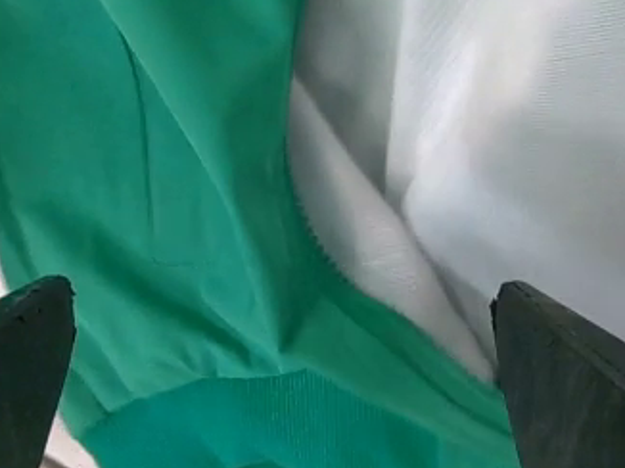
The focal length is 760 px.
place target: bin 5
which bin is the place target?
Bin 5

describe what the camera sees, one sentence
A green garment with a whitish lining or inner fabric fills the view, with dark gripper fingers at the left and right edges.

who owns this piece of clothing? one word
Unknown

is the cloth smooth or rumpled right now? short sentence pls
It is rumpled, with several folds and creases.

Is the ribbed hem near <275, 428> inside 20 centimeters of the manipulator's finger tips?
Yes

